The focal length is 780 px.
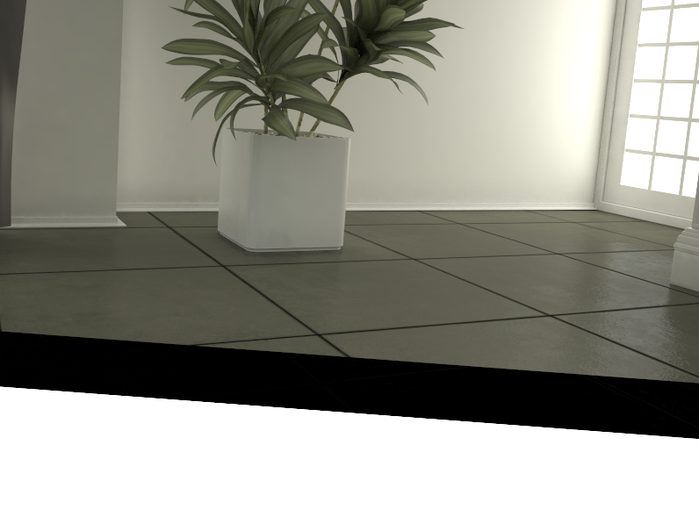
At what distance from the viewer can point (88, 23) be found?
7.90 feet

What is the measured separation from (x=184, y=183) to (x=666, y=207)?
2.19 meters

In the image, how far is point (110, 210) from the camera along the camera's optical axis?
257 centimetres

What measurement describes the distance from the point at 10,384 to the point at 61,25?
1343mm

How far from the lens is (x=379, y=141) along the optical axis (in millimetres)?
3328

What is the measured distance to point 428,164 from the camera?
3470 millimetres

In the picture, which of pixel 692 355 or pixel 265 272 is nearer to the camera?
pixel 692 355

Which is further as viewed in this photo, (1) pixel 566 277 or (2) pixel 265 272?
(1) pixel 566 277

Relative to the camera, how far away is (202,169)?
9.83 feet

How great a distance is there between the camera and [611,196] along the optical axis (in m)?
3.88

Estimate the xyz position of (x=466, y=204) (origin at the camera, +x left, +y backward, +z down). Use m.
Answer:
(-0.55, -3.60, -0.27)

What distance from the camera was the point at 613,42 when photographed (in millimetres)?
3795

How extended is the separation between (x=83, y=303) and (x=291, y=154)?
85 cm

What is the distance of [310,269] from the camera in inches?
85.6

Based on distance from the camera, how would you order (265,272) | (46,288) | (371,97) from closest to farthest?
(46,288), (265,272), (371,97)

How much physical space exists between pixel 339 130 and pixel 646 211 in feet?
5.08

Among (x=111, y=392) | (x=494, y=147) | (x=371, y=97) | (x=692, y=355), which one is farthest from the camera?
(x=494, y=147)

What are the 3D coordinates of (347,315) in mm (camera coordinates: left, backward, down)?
(5, -1749, 119)

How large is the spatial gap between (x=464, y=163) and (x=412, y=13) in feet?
3.97

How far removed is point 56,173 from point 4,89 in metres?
0.36

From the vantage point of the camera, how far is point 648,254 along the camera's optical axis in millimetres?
2795

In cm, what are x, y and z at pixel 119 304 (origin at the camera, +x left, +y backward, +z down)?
(50, -170, 9)

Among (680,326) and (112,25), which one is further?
(112,25)
